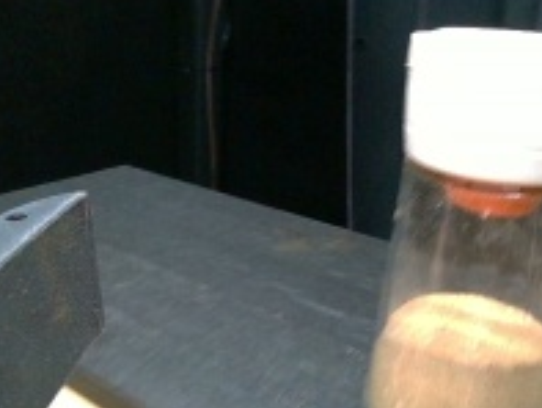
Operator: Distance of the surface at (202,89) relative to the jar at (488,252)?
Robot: Around 1.37 meters, point to point.
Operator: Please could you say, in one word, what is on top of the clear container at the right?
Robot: Lid
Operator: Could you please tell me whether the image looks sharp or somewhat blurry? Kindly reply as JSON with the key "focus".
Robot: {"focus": "somewhat blurry"}
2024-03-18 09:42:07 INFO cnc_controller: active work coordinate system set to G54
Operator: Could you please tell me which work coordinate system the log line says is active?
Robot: It is G54.
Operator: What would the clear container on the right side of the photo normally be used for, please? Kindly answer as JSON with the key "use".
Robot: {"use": "storing dry contents"}
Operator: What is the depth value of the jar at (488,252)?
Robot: Roughly 0.15 meters from the viewpoint.
